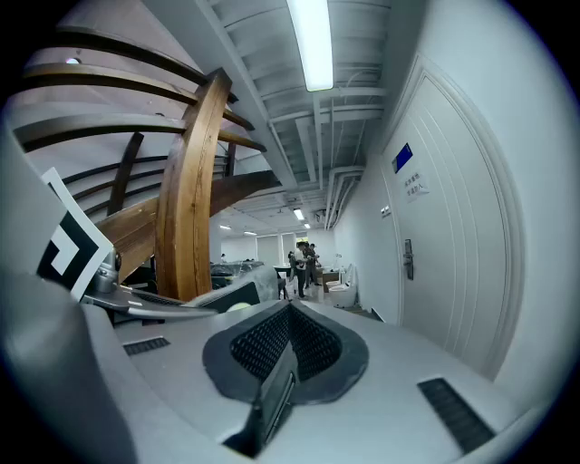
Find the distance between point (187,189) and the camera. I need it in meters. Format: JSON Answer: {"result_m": 0.40}
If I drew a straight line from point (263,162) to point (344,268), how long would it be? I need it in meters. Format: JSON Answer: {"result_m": 3.68}
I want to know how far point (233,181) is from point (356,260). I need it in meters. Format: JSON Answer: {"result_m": 2.86}
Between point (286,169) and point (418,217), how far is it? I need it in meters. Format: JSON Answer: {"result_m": 1.70}
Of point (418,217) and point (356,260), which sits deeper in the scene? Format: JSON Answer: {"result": "point (356,260)"}
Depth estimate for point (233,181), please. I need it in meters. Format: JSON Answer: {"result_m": 0.92}
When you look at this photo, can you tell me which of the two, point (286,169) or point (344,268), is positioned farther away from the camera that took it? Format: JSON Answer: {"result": "point (344,268)"}
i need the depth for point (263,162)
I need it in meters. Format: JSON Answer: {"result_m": 3.36}
